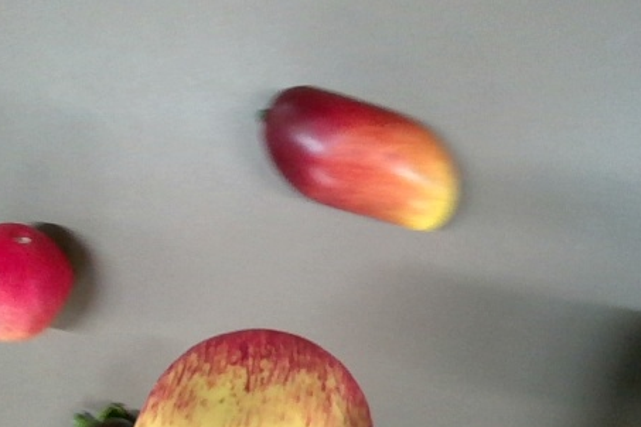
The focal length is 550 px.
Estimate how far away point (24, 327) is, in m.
0.362
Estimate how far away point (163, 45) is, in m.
0.359
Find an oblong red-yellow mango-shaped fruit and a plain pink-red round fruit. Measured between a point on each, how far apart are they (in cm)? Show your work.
Oblong red-yellow mango-shaped fruit: pixel (354, 154), depth ≈ 29.9 cm
Plain pink-red round fruit: pixel (9, 284), depth ≈ 34.5 cm
Difference across the image ≈ 22.4 cm
Depth difference = 34.5 - 29.9 = 4.6 cm
Distance = √(difference across the image² + depth difference²) = √(22.4² + 4.6²) = 22.9 cm
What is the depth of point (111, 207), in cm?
38.7
